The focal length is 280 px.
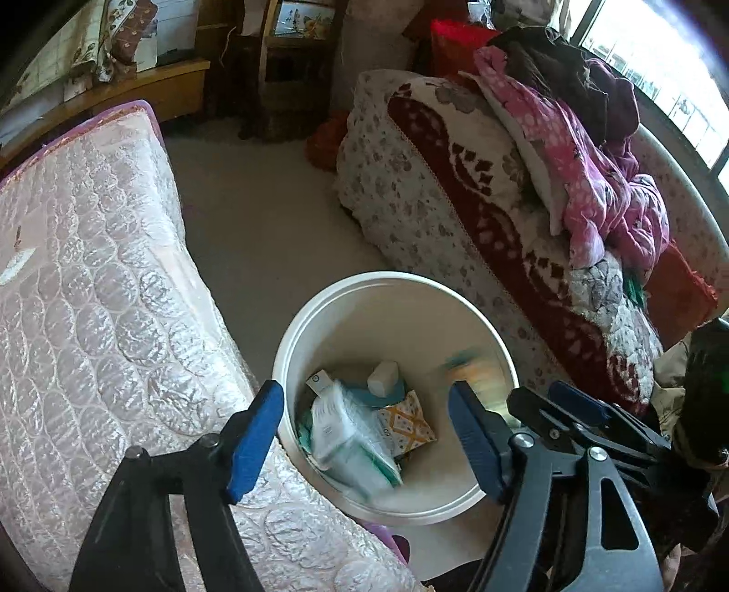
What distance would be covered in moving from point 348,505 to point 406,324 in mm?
244

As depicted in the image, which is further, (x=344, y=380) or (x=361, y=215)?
(x=361, y=215)

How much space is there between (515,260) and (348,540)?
1.572 ft

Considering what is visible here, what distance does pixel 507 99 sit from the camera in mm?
378

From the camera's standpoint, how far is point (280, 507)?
0.106 meters

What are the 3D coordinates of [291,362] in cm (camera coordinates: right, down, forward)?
(-6.6, 4.5, 24.4)

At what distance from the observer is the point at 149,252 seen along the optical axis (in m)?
0.153

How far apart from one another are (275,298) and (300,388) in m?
0.348

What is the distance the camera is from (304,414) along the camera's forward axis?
39.3 centimetres

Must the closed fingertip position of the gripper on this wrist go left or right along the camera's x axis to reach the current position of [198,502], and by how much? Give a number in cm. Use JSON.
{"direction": "left", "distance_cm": 4.0}

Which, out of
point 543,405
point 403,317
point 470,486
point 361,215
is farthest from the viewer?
point 361,215

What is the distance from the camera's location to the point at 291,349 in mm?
243

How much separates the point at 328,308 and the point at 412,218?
44.0 centimetres

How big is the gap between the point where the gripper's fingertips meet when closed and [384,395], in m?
0.331

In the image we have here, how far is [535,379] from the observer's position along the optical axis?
50.8 cm

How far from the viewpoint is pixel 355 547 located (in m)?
0.108

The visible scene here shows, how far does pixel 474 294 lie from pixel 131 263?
58.2cm

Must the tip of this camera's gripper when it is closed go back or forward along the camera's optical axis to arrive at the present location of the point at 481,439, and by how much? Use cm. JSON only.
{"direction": "back", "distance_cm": 5.2}

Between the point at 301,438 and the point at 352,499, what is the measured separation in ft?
0.607

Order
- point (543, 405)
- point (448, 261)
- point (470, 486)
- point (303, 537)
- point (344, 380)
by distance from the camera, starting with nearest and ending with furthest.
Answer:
point (303, 537) < point (543, 405) < point (470, 486) < point (344, 380) < point (448, 261)

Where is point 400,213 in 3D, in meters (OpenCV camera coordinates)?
(0.091, -0.249, 0.667)

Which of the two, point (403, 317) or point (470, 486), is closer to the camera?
point (470, 486)

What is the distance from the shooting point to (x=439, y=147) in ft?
1.542

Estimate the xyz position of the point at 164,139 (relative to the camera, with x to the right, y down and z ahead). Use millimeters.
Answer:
(-982, -853, 912)

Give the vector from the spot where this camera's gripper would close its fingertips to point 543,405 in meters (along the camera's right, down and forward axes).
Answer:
(0.108, 0.021, 0.005)

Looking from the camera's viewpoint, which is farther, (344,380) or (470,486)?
(344,380)

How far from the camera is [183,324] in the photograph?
0.139 metres
